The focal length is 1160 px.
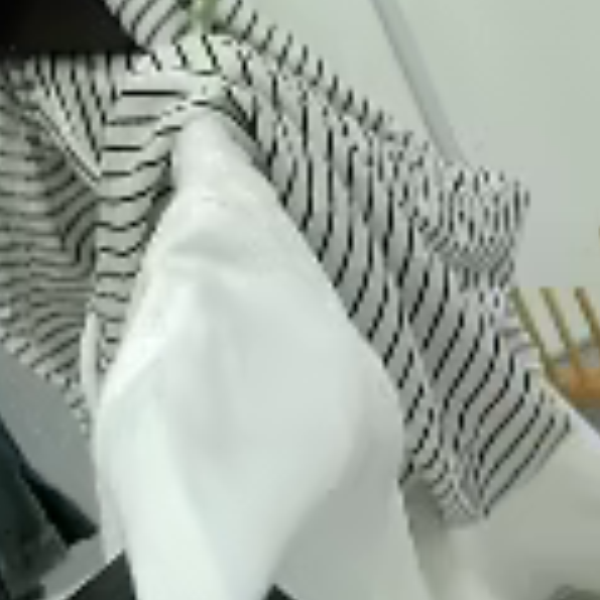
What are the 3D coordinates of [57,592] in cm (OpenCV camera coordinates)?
(-24.2, 29.4, 112.9)

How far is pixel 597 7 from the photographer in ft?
3.826

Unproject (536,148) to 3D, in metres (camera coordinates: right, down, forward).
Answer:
(0.231, -0.147, 1.201)

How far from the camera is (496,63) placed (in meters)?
1.192

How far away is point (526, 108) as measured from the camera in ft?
3.923

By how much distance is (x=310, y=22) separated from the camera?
4.066ft

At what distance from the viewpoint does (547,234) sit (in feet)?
3.980

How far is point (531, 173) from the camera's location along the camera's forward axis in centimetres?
120.7

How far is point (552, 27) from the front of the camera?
1175mm

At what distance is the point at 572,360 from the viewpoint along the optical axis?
107.0 cm

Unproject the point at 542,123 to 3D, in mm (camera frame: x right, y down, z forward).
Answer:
(235, -171, 1197)

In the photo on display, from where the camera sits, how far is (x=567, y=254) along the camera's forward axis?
1216 millimetres
